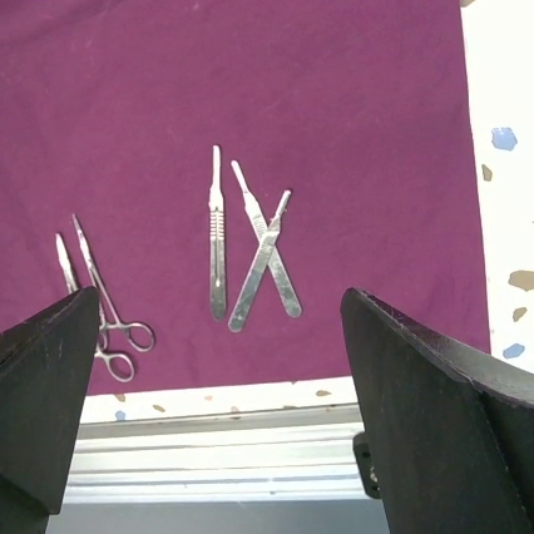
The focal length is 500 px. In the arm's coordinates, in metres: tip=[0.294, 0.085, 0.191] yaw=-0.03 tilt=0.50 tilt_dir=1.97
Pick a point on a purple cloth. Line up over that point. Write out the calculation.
Purple cloth: pixel (34, 88)
Going straight down, the gripper lands at: (286, 154)
Error right in the picture ≈ -0.166 m
Error up in the picture ≈ 0.036 m
Picture right, in the arm's axes = (cos(yaw), sin(yaw)) = (cos(-0.03), sin(-0.03)) = (1.000, -0.030)
Picture up, in the arm's axes = (-sin(yaw), cos(yaw)) = (0.030, 1.000)
Move = error right × picture right + error up × picture up = -0.166 × (1.000, -0.030) + 0.036 × (0.030, 1.000) = (-0.165, 0.041) m
Target = tip + move = (0.294, 0.085) + (-0.165, 0.041) = (0.129, 0.126) m
Distance to move = √((-0.165)² + 0.041²) = 0.170 m
Lined up to begin with (within 0.02 m)? 0.170 ≥ 0.02, so no
